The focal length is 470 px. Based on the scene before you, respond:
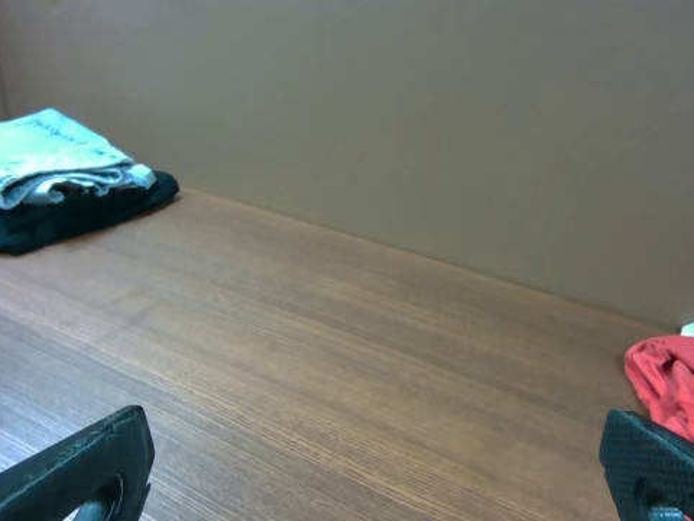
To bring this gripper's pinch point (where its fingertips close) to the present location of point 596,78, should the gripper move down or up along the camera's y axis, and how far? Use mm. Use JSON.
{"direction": "up", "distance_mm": 230}

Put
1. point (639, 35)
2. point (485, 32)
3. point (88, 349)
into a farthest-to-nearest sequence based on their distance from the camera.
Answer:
point (485, 32), point (639, 35), point (88, 349)

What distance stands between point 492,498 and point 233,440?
0.18 meters

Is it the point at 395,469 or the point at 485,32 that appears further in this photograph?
the point at 485,32

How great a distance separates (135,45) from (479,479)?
2.511 ft

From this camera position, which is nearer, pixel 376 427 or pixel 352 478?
pixel 352 478

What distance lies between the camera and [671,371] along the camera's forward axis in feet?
1.39

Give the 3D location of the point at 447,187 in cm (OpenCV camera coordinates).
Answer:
(13.2, -9.5, 60.2)

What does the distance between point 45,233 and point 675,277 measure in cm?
72.7

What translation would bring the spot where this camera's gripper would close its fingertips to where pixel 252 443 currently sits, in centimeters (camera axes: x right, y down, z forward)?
(-7.2, 9.0, 23.2)

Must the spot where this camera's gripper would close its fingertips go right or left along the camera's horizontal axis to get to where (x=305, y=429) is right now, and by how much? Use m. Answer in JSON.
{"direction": "left", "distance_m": 0.037}

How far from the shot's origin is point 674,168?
0.48 meters

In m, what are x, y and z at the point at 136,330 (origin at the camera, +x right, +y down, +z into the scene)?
(-0.185, 0.062, 0.431)

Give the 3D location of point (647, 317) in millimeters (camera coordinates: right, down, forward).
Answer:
(365, 70, 539)

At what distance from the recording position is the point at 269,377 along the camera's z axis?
1.278 feet

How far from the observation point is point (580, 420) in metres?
0.37

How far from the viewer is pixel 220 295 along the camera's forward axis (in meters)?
0.50

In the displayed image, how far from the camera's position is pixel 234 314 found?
46.7cm

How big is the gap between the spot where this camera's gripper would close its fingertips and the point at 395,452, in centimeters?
25.6

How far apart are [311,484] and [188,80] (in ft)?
2.06

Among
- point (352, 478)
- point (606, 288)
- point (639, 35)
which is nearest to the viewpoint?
point (352, 478)

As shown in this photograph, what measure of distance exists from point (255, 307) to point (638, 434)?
1.409ft

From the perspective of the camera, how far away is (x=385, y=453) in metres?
0.33

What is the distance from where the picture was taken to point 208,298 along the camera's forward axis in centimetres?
49.0

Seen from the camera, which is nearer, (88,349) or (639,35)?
(88,349)

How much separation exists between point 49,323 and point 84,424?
13.9 cm

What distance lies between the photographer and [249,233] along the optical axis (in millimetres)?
650
